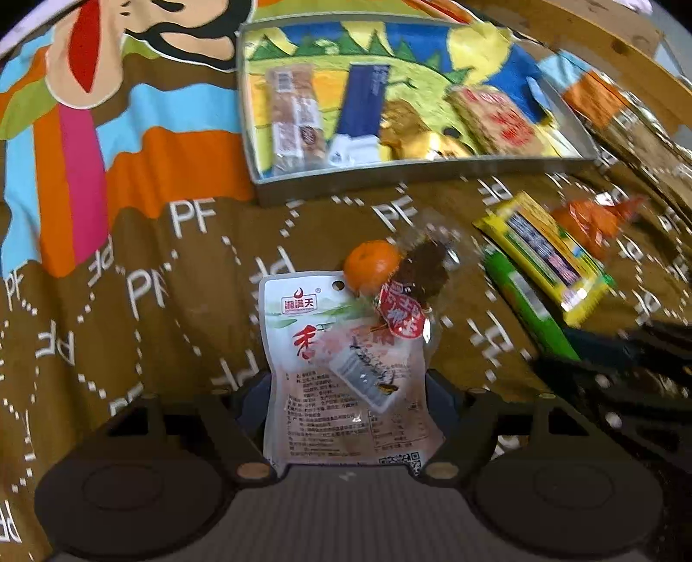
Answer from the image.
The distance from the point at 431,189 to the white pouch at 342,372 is 16.1 cm.
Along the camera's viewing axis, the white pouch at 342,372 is 15.7 cm out.
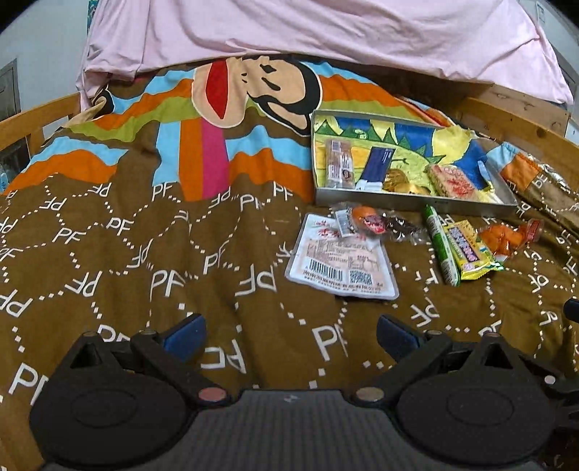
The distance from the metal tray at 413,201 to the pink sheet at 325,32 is 51.9 cm.
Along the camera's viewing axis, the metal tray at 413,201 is 34.1 cm out.
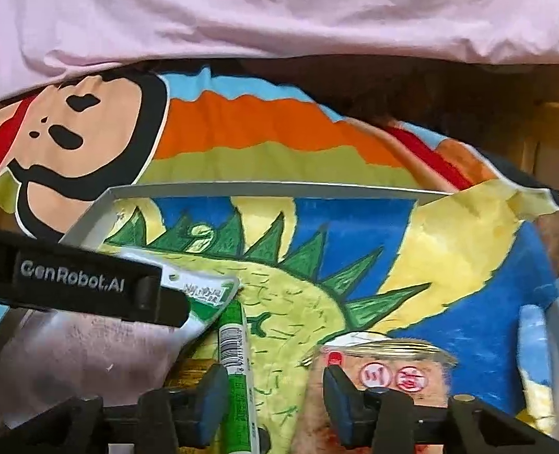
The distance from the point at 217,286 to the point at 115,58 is 38.7 cm.
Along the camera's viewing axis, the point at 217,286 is 24.7 cm out.
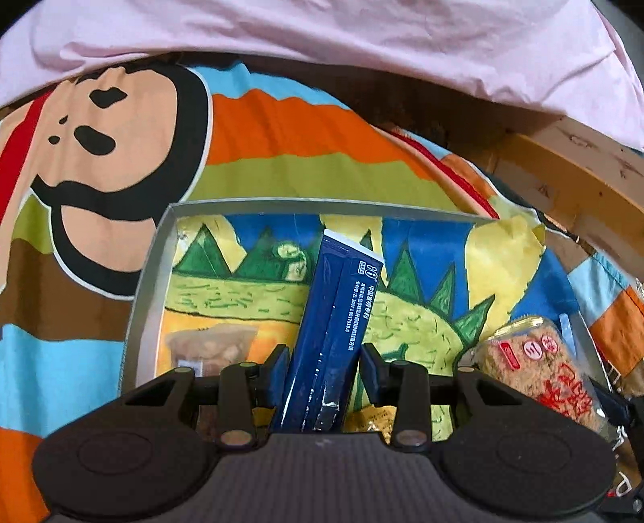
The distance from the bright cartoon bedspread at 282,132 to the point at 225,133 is 5.4 cm.
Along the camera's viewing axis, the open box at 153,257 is 18.0 cm out.
